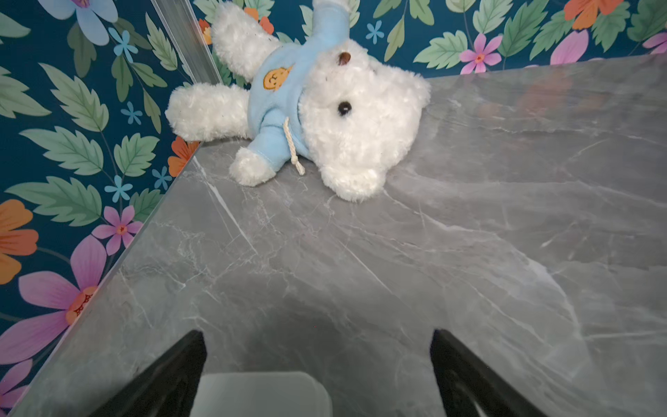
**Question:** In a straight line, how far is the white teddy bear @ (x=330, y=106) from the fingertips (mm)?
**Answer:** 179 millimetres

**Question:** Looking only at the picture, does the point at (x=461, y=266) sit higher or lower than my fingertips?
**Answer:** higher

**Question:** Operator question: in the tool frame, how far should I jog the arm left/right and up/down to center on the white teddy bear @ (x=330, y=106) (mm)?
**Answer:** right: 7 millimetres, up: 71 millimetres

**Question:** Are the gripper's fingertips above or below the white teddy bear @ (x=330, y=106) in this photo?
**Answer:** below

